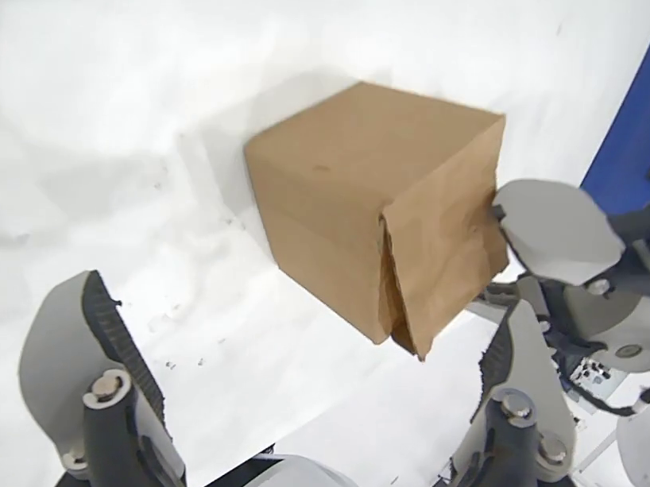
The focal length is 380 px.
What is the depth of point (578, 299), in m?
0.194
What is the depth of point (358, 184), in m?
0.138
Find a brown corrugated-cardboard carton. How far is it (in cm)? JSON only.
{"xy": [373, 187], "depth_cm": 13.5}
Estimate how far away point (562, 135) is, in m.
0.427
